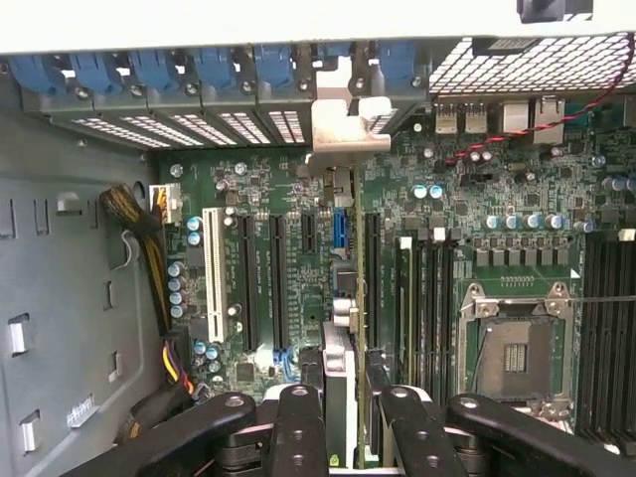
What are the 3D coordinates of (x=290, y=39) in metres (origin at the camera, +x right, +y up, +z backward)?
(-0.007, 0.052, -0.099)

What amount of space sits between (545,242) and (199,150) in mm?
231

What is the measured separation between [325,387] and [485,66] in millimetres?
147

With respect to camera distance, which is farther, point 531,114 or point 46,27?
point 531,114

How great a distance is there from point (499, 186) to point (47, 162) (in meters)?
0.24

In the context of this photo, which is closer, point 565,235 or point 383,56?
point 383,56

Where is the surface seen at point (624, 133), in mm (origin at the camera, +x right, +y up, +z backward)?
(196, 70, -246)

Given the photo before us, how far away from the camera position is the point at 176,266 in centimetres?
25.0

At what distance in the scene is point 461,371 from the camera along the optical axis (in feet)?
0.86

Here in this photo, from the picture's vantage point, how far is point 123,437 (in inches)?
7.84

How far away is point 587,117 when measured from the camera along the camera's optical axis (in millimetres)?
243

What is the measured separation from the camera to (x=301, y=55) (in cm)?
13.6

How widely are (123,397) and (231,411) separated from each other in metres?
0.15

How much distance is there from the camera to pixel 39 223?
0.15 meters

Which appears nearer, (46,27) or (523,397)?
(46,27)

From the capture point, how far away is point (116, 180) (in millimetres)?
213

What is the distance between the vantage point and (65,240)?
16.9cm
